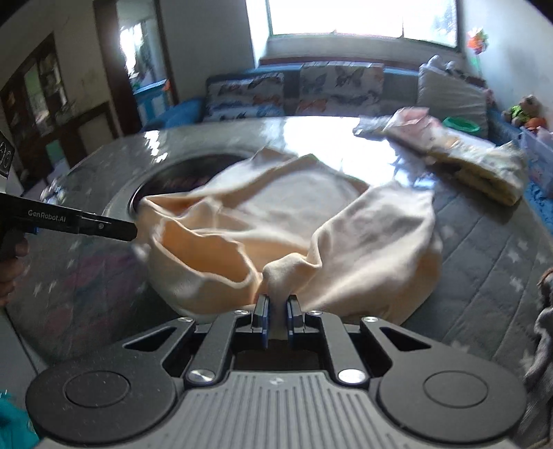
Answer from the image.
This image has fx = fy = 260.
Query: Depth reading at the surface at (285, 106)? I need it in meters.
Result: It's roughly 1.744 m from the lens.
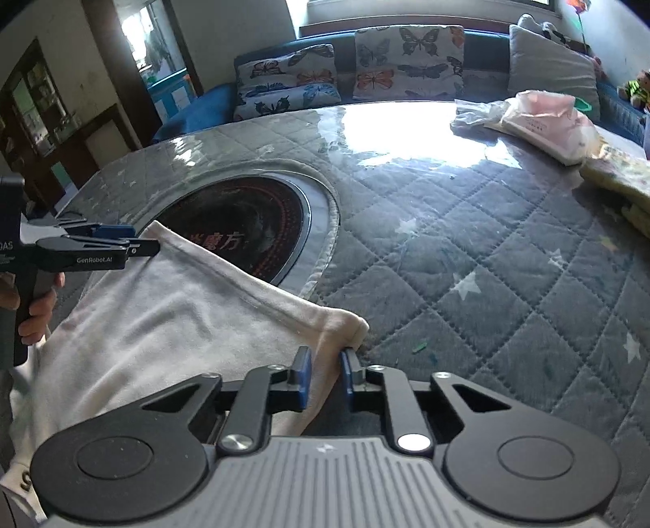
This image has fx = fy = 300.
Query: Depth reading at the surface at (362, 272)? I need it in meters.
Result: It's roughly 0.215 m from the lens.
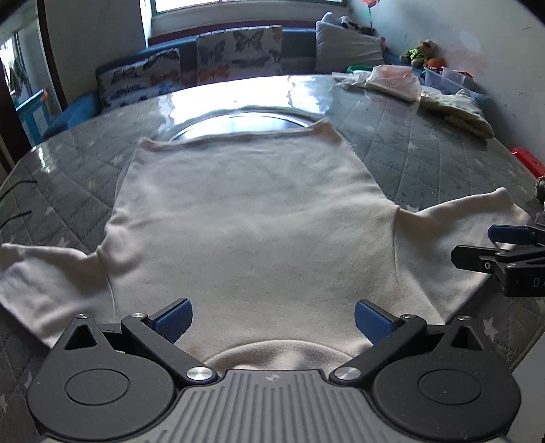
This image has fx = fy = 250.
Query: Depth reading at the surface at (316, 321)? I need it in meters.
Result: It's roughly 0.161 m from the lens.
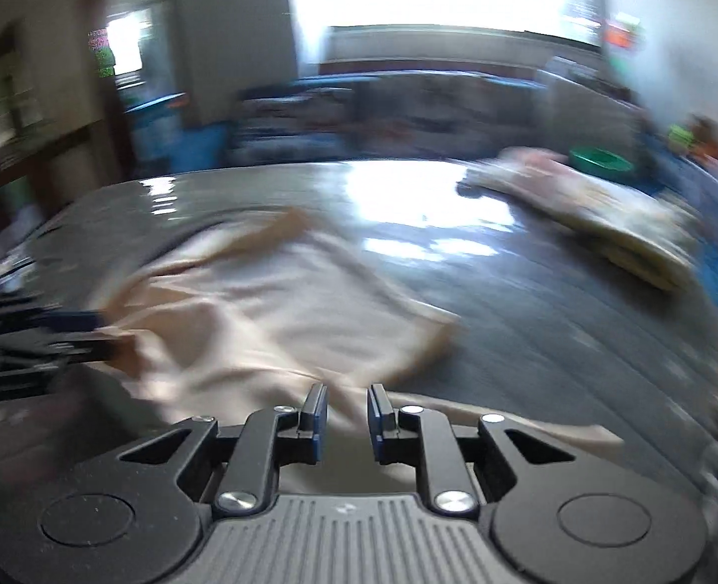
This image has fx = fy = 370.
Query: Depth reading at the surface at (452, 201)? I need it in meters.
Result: It's roughly 0.493 m from the lens.
